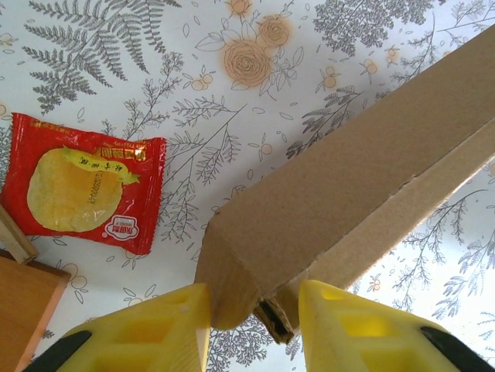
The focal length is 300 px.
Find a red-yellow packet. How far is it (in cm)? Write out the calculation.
Location: (88, 185)
Endpoints: (8, 171), (159, 198)
Apparent span = √((159 − 8)² + (198 − 171)²) = 153 px
Real span ≈ 10.3 cm
Distance = focal length × real span / apparent span = 300 × 10.3 / 153 = 20.2 cm
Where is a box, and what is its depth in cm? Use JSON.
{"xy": [320, 218], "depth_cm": 9.9}
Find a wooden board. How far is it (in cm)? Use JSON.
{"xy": [32, 288], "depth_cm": 18.7}
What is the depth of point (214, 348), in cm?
22.2
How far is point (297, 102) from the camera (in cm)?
26.4
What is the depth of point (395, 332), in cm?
6.3
